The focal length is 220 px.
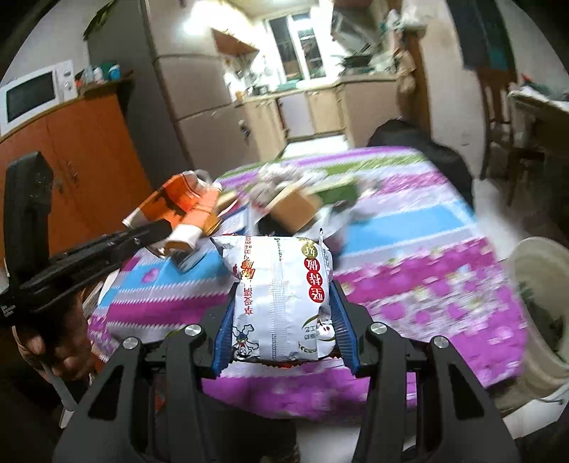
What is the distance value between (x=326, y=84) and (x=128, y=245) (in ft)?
10.317

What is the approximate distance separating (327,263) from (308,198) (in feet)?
0.408

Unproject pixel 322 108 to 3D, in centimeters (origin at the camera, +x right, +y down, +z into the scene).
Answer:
(50.2, -175.0, 263.6)

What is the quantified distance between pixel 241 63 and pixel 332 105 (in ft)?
5.218

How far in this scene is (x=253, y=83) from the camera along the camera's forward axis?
281.1cm

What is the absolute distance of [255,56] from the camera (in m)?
2.499

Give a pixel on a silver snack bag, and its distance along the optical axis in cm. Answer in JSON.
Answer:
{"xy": [281, 296], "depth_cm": 10.2}

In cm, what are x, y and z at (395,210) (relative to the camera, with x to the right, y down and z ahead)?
(15.8, -3.5, 28.6)

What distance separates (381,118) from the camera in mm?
1372

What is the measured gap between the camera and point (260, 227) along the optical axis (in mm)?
253

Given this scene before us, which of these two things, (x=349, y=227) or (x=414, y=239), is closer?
(x=414, y=239)

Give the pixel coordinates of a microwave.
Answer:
(36,93)

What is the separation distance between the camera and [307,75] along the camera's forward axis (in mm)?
2748

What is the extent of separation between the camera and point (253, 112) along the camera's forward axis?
1710mm

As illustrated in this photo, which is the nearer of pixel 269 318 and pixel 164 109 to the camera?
pixel 269 318

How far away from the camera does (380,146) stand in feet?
3.900

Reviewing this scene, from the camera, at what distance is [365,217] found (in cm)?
29.2

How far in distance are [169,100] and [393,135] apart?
125.6cm

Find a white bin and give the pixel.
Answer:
(541, 303)

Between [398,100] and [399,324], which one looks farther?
[398,100]
